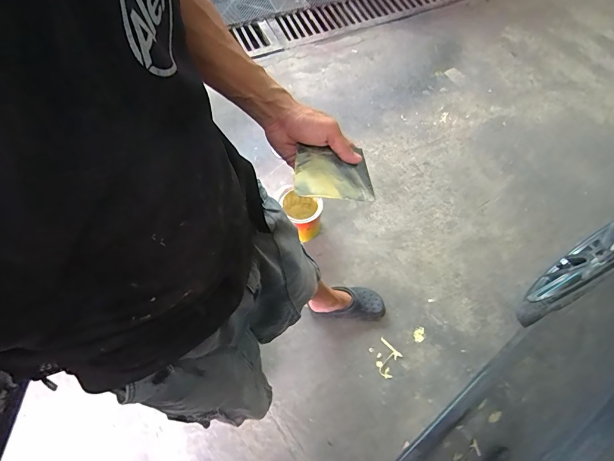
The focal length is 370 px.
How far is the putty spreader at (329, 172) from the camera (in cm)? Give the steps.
Opposite edges: (294, 170), (369, 175)
Real span: about 10.6 cm
Span in pixels = sqrt((369 - 294)^2 + (175 - 170)^2) = 75 px
Depth = focal length * real span / span in pixels = 370 * 10.6 / 75 = 52.3 cm
